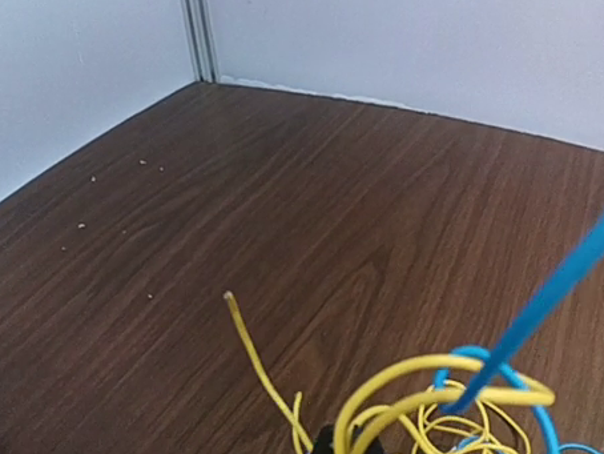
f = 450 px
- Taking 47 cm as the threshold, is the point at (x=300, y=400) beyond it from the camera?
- no
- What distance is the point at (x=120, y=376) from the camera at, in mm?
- 256 mm
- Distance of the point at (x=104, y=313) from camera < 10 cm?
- no
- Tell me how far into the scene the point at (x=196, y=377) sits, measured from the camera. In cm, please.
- 25.2 cm
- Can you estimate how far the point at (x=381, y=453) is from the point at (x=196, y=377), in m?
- 0.196 m
